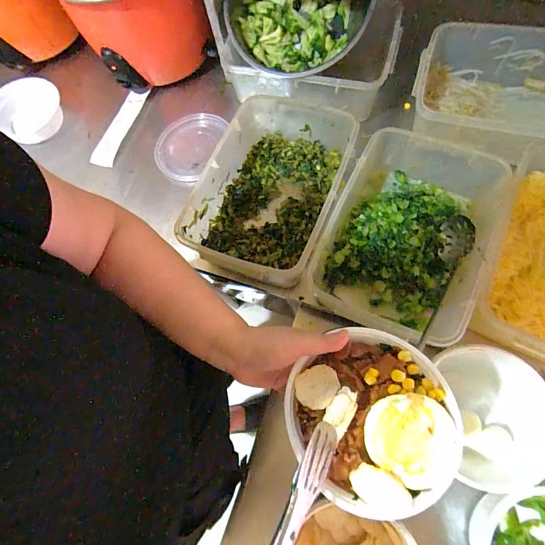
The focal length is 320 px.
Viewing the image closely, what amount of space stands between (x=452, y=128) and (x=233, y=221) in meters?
0.396

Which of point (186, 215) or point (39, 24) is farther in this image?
point (39, 24)

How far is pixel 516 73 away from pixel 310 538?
2.796 ft

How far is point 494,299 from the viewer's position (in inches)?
18.59

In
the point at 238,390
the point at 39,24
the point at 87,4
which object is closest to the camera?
the point at 87,4

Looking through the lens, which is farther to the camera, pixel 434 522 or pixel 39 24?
pixel 39 24

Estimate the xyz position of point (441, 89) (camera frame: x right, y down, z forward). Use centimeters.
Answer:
(32.6, -35.4, 61.4)

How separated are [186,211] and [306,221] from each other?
20.0 centimetres

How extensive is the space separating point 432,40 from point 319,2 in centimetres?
22.3

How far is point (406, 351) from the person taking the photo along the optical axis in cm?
32.0

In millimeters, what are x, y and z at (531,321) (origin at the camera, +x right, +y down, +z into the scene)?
(361, 68, 444)

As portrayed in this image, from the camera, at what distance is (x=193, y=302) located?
33.9 cm

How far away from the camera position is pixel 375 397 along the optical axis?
31.1 centimetres

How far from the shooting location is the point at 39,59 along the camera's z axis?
0.738 meters

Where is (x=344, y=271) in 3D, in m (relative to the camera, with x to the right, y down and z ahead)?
(0.117, -0.002, 0.517)

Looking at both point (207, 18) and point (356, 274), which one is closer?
point (356, 274)

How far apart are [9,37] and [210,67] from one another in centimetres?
44.2

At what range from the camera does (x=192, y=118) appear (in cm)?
68.1

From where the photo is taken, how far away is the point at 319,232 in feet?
1.533

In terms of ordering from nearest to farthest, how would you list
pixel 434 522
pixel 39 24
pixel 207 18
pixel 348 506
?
pixel 348 506, pixel 434 522, pixel 207 18, pixel 39 24

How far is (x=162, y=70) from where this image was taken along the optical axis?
70.5 centimetres

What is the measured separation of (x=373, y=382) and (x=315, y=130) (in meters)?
0.455

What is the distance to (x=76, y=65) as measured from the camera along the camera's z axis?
734mm
